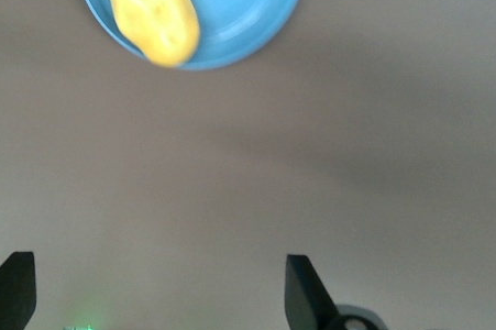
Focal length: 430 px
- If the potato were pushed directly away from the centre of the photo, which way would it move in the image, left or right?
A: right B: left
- B
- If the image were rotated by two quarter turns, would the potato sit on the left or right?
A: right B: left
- A
